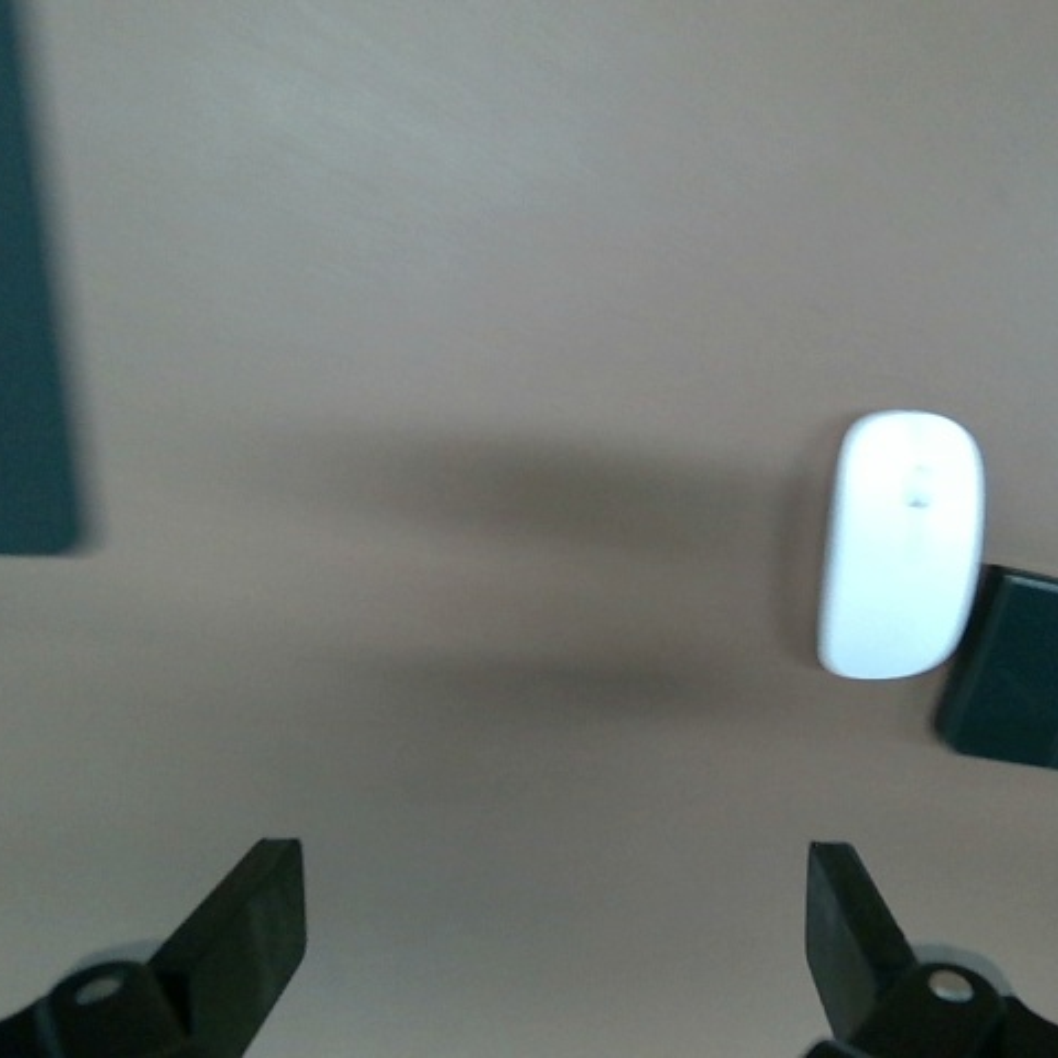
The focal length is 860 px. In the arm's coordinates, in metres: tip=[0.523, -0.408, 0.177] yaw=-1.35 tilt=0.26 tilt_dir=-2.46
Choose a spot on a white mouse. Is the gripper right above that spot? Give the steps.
White mouse: pixel (909, 483)
Where the gripper would land: (528, 551)
Gap right in the image ~ 0.149 m
Gap up in the image ~ 0.024 m
Image right, in the arm's axes = (cos(yaw), sin(yaw)) = (cos(-1.35), sin(-1.35)) = (0.219, -0.976)
Image up, in the arm's axes = (-sin(yaw), cos(yaw)) = (0.976, 0.219)
Move = gap right * image right + gap up * image up = 0.149 * (0.219, -0.976) + 0.024 * (0.976, 0.219) = (0.056, -0.140) m
Goal = tip + move = (0.523, -0.408) + (0.056, -0.140) = (0.579, -0.548) m
Length of the move = sqrt(0.056**2 + (-0.140)**2) = 0.151 m
Lined up (within 0.02 m)? 0.151 >= 0.02, so no
